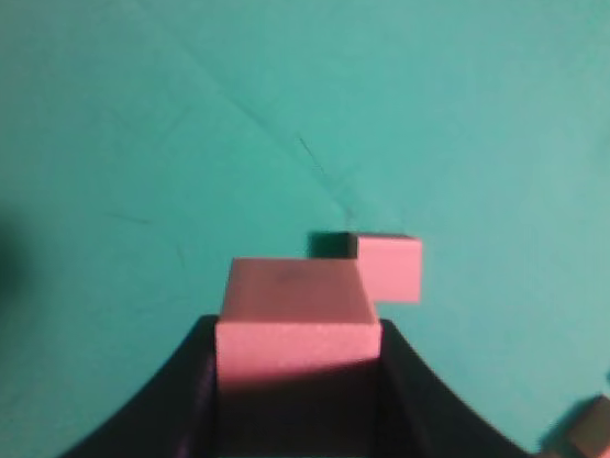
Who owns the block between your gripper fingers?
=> The photo doesn't show who owns that block, so I can't tell.
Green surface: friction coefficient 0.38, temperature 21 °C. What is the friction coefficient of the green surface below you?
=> It is 0.38
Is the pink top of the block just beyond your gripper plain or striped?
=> Plain
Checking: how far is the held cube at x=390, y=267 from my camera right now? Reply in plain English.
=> 9.9 inches.
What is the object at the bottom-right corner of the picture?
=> A dark reddish block
